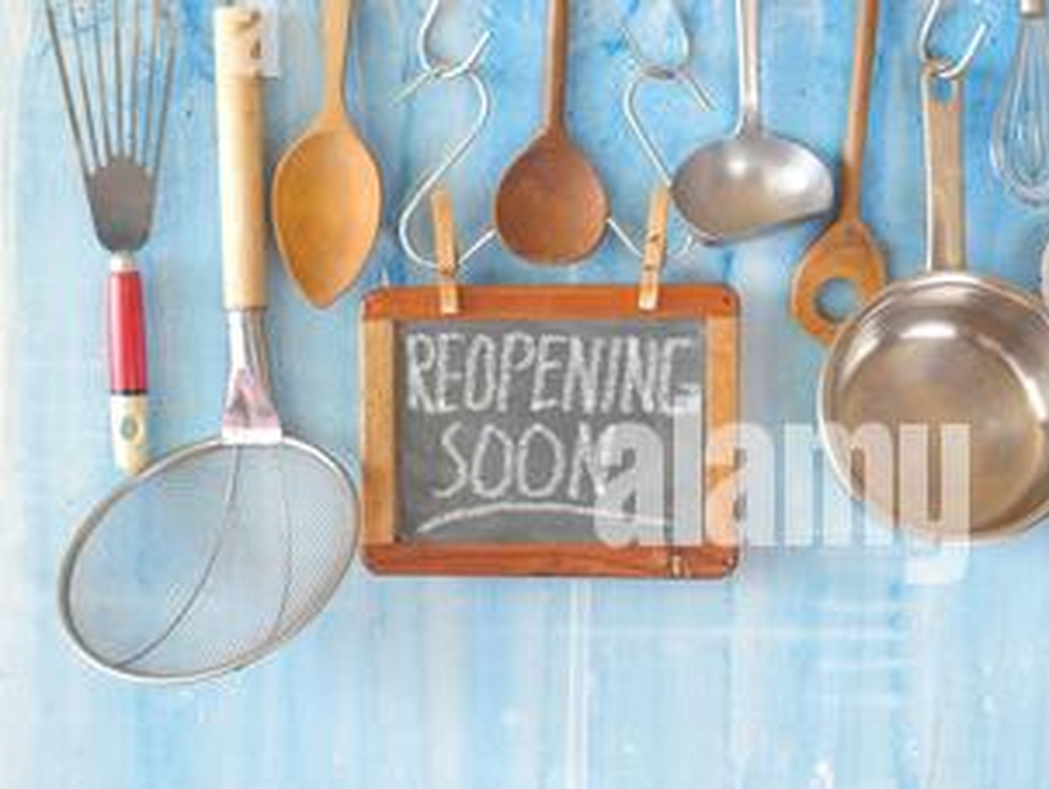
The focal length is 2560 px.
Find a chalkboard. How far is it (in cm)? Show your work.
Location: (550, 432)
Edges: (366, 436), (734, 422)
Size in pixels = √((734 - 366)² + (436 - 422)²) = 368 px
Physical size ≈ 23.3 cm
Distance = focal length · physical size / size in pixels = 2560 · 23.3 / 368 = 162.1 cm
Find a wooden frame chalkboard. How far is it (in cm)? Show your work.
Location: (512, 321)
Edges: (362, 446), (738, 415)
Size in pixels = √((738 - 362)² + (446 - 415)²) = 377 px
Physical size ≈ 23.7 cm
Distance = focal length · physical size / size in pixels = 2560 · 23.7 / 377 = 160.9 cm
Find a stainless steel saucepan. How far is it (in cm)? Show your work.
Location: (956, 380)
Edges: (929, 60), (970, 540)
Size in pixels = √((970 - 929)² + (540 - 60)²) = 482 px
Physical size ≈ 30.1 cm
Distance = focal length · physical size / size in pixels = 2560 · 30.1 / 482 = 159.9 cm
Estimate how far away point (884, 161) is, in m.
1.606
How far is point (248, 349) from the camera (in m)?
1.605
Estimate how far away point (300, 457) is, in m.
1.624
